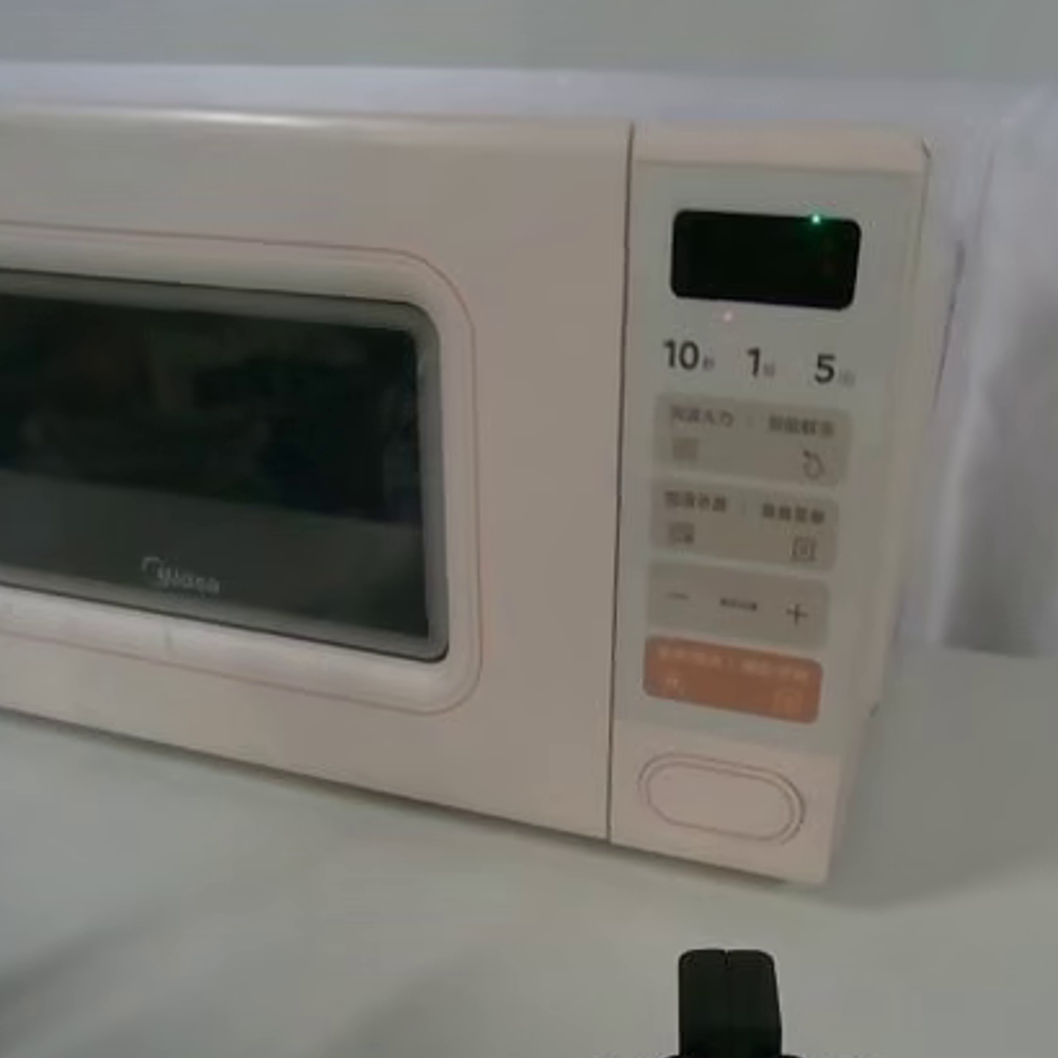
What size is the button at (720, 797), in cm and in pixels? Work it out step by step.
True size ≈ 5.7 cm
Endpoints: (640, 783), (800, 812)
Size in pixels = √((800 − 640)² + (812 − 783)²) = 163 px
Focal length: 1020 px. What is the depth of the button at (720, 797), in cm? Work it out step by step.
Distance = focal length × true size / size in pixels = 1020 × 5.7 / 163 = 35.7 cm
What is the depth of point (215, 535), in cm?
37.8
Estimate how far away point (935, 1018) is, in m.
0.322
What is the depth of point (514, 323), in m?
0.309
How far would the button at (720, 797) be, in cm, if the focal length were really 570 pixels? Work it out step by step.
Distance = focal length × true size / size in pixels = 570 × 5.7 / 163 = 19.9 cm
